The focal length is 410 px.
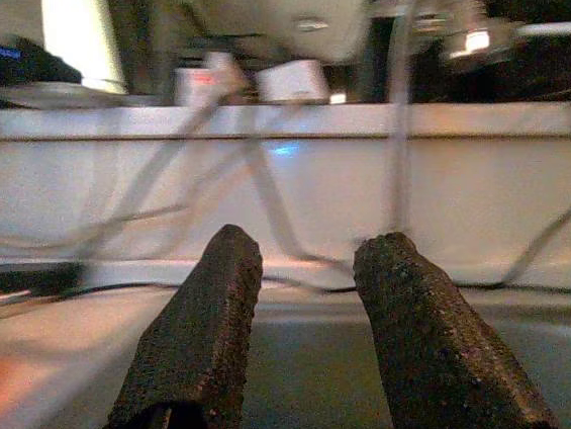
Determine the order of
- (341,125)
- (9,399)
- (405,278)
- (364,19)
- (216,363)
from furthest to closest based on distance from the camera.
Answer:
1. (364,19)
2. (341,125)
3. (9,399)
4. (405,278)
5. (216,363)

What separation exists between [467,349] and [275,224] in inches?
18.77

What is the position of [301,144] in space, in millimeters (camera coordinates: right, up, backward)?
(21, 92, -529)

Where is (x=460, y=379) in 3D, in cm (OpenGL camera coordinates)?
(2.7, -2.5, -6.2)

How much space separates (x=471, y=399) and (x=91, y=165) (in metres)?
0.589

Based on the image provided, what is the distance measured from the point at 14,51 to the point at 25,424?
1.750 feet

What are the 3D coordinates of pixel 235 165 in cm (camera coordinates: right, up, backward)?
(-6.6, 6.5, -53.2)

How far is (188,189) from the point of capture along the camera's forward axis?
0.535 meters

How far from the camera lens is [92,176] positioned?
1.833ft

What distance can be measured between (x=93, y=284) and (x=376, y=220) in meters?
0.390

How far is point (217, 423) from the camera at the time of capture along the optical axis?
0.061 metres

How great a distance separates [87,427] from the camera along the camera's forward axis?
25.1cm

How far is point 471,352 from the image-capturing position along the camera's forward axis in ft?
0.208

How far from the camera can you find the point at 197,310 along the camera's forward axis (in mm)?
70

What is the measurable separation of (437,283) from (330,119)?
44.8cm

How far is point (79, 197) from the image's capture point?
1.847 ft

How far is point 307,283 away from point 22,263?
397mm

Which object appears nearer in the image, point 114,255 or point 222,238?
point 222,238

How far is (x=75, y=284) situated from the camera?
0.530 m

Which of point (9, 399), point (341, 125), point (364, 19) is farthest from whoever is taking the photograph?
point (364, 19)

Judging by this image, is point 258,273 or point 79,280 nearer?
point 258,273

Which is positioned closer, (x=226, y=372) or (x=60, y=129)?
(x=226, y=372)

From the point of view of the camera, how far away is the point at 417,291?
0.251 ft
